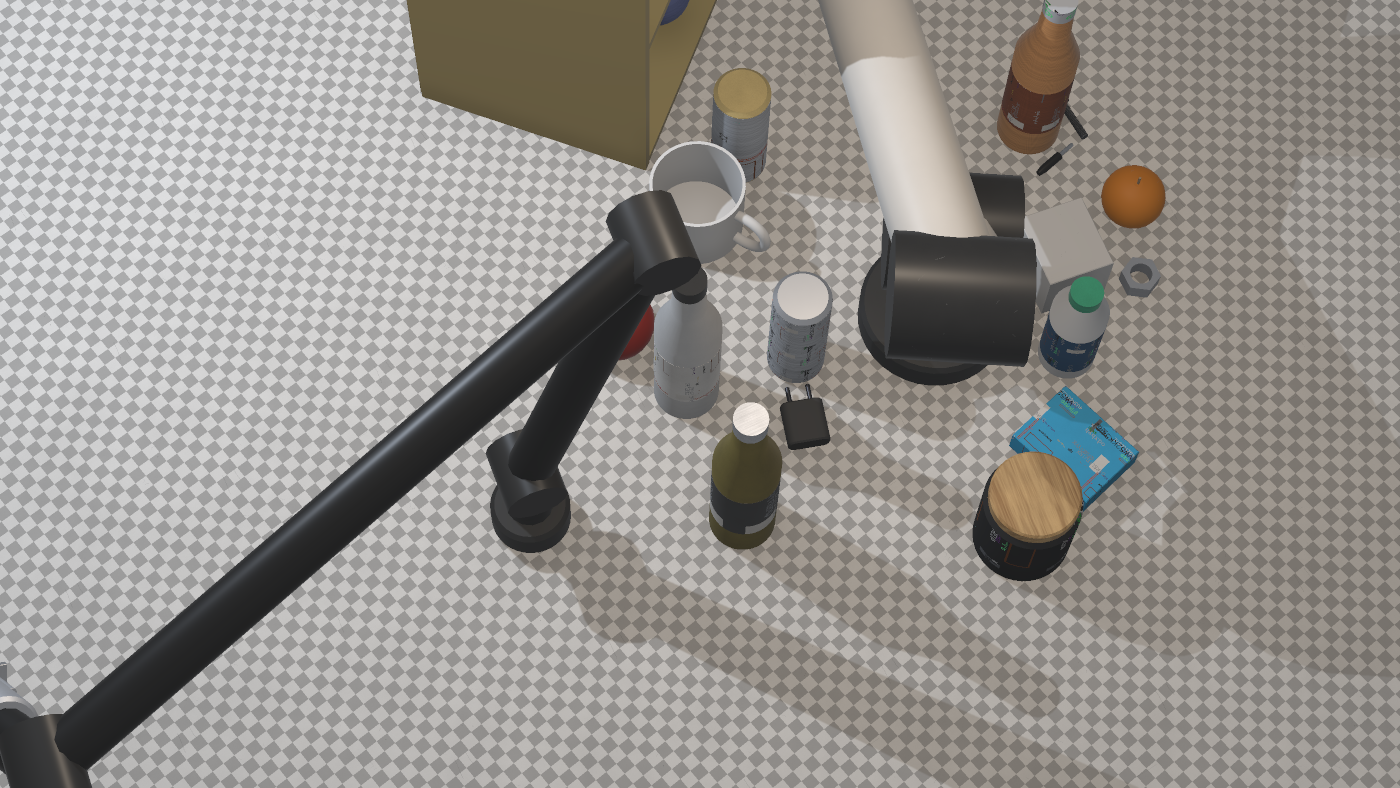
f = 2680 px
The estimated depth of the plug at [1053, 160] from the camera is eight feet.
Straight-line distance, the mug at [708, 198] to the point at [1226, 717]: two feet.
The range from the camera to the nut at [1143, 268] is eight feet.
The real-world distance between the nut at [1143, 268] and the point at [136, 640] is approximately three feet.
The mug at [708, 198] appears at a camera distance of eight feet.
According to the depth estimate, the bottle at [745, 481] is seven feet from the camera.
